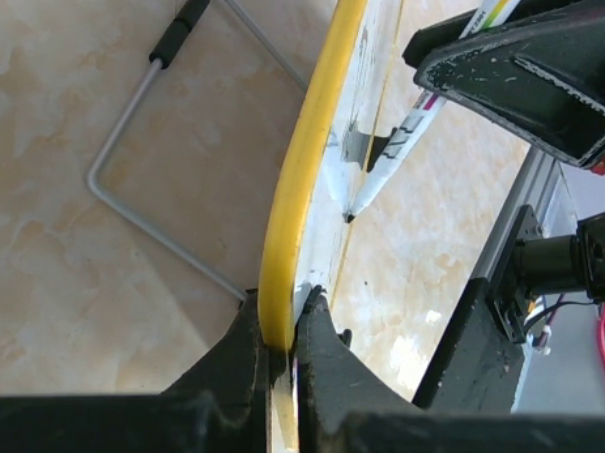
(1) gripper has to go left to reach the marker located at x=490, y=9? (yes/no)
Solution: No.
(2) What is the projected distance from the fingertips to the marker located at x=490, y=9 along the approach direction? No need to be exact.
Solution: 11 centimeters.
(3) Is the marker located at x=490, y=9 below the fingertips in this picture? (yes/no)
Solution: No.
